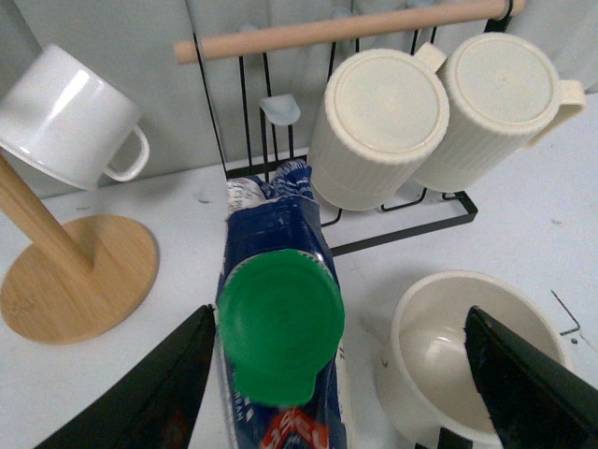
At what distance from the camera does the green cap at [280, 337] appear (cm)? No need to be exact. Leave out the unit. 8
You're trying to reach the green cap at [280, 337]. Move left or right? left
